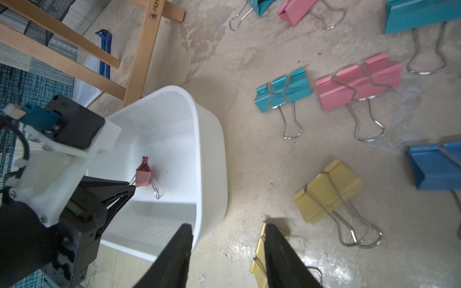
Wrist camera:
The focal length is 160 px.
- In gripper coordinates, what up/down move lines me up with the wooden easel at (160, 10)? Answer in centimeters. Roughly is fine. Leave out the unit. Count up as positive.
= +14
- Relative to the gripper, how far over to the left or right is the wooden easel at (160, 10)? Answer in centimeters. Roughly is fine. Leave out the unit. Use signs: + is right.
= -10
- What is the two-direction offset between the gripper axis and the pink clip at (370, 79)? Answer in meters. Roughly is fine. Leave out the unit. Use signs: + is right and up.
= (+0.11, +0.07)
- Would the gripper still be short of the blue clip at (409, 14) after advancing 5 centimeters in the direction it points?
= yes
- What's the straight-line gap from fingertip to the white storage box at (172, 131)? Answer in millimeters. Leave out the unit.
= 201
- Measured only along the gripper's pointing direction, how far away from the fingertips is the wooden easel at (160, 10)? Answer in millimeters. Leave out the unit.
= 225
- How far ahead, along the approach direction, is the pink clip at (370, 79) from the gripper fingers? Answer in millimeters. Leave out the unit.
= 66
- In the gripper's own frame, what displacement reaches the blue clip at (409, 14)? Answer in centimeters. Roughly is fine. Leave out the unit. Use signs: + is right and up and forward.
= (+13, +11, +8)
